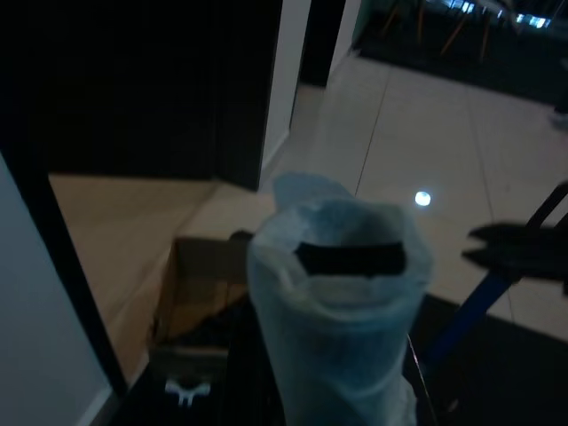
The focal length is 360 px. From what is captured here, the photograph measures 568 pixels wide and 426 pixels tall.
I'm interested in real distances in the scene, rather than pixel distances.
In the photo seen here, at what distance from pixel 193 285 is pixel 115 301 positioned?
178 millimetres

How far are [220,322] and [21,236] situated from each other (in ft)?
1.469

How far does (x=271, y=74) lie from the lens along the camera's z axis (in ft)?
3.063

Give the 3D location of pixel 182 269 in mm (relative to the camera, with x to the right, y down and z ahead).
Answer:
(-244, 140, 855)

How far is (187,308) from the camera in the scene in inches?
32.14

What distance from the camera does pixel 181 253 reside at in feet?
2.688

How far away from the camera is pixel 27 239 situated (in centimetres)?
36.1

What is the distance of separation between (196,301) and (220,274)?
8.2 cm

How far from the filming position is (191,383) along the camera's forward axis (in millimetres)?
682

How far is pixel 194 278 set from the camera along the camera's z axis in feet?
2.865

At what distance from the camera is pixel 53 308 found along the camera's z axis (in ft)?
1.402

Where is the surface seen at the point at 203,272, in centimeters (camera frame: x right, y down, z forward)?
(-19.6, 14.9, 86.2)

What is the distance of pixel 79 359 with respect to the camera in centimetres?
51.1

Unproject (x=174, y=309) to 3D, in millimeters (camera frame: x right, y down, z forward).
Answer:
(-250, 222, 811)

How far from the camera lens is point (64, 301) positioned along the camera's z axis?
44.3 centimetres

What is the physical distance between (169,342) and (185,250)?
8.55 inches

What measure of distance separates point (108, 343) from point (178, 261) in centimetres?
29.0

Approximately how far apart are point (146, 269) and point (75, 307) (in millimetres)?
451
